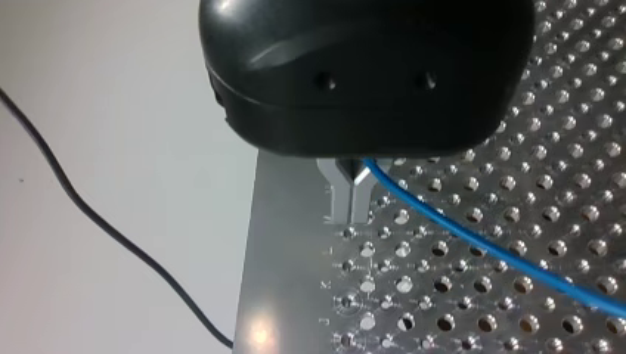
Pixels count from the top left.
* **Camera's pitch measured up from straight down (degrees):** 30
